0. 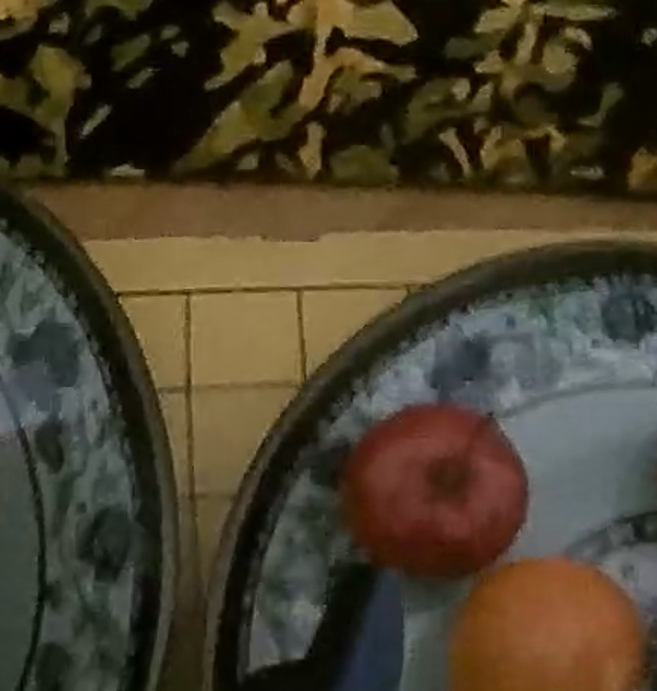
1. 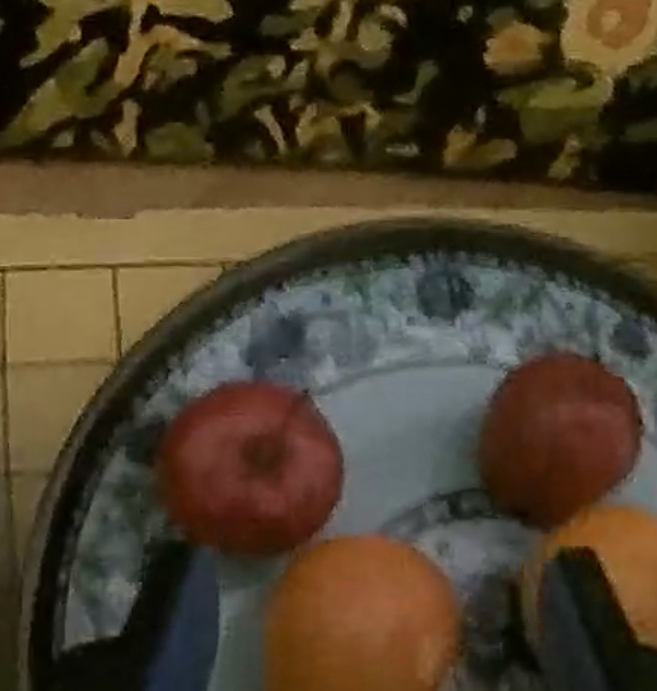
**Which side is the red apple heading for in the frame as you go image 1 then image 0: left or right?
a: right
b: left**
a

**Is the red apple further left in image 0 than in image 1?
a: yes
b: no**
b

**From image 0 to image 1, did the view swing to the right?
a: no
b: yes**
b

